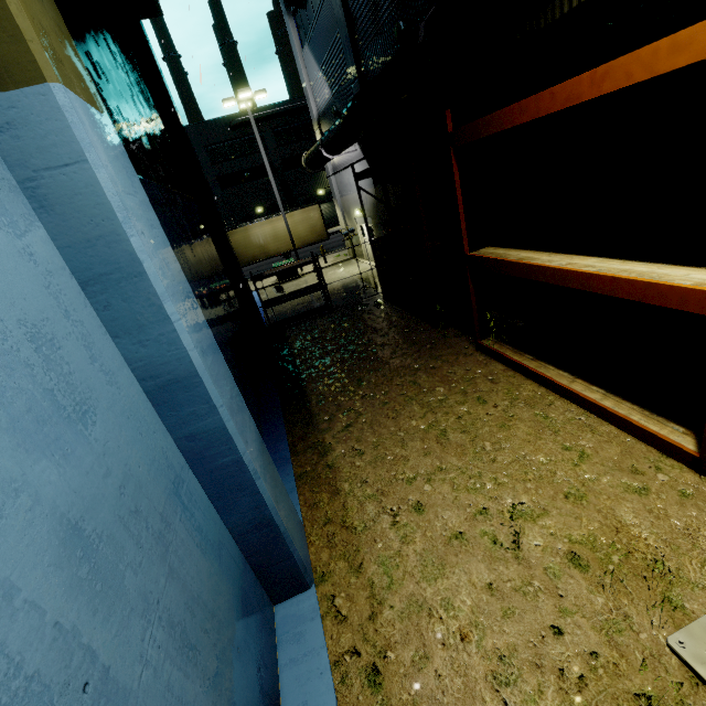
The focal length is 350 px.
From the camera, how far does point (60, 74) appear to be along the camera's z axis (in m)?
2.22

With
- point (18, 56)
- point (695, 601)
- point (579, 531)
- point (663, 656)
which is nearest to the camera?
point (18, 56)

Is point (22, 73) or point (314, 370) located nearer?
point (22, 73)

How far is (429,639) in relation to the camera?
344 cm

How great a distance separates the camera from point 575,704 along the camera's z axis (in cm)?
279

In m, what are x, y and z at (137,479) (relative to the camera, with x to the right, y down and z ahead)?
(-1.42, 0.83, 2.33)

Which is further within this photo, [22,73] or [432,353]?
[432,353]

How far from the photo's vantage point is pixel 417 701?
3064 millimetres

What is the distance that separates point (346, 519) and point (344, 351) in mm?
5731

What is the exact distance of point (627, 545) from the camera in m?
3.71

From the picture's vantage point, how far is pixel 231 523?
3.54 metres

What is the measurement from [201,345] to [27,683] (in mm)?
2287

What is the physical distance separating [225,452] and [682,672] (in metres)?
4.14

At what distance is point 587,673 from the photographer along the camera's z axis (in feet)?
9.62

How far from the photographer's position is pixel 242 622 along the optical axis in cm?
309

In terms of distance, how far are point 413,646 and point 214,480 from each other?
8.22 ft

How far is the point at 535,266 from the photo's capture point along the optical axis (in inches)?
216

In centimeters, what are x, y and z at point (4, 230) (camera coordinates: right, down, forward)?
(-194, -68, 197)

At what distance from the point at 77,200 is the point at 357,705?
15.2 ft

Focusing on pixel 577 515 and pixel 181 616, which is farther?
pixel 577 515

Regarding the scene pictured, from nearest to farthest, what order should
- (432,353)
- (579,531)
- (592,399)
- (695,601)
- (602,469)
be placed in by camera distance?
(695,601) → (579,531) → (602,469) → (592,399) → (432,353)

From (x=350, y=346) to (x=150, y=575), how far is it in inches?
333

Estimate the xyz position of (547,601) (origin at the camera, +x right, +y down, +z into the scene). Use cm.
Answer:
(190, 243, 345)
